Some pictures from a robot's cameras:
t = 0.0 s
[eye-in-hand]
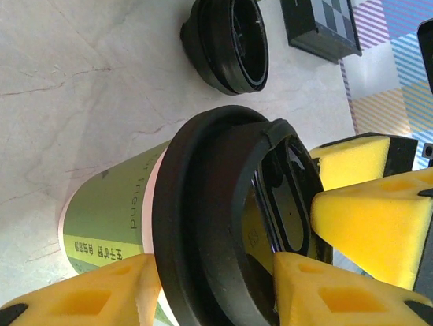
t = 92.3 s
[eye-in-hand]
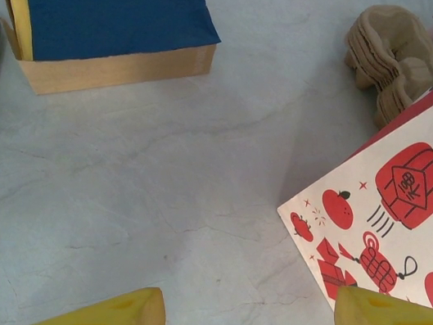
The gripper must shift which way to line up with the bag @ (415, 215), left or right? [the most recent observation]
right
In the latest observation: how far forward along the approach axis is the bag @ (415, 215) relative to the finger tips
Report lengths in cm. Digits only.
10.7
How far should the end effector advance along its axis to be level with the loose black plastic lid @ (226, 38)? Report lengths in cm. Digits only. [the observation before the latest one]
17.4
